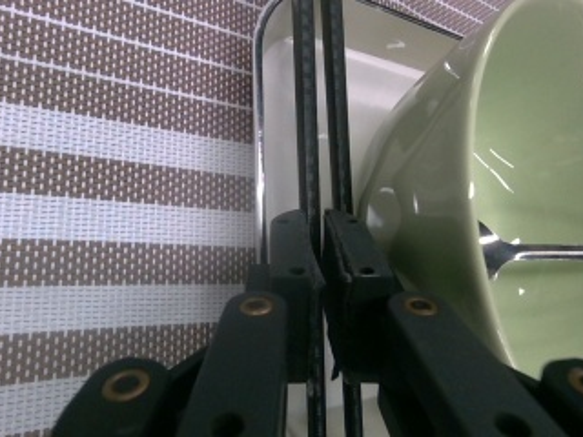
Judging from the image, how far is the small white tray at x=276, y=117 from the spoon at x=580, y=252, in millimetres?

113 mm or so.

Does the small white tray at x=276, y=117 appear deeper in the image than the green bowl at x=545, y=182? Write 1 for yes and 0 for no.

0

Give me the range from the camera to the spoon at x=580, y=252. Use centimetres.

13.7 cm.

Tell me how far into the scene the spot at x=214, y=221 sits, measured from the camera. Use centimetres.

About 11.9 cm from the camera.

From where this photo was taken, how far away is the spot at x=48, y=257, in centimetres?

9.6 cm.

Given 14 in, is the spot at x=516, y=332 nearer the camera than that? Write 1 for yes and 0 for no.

1

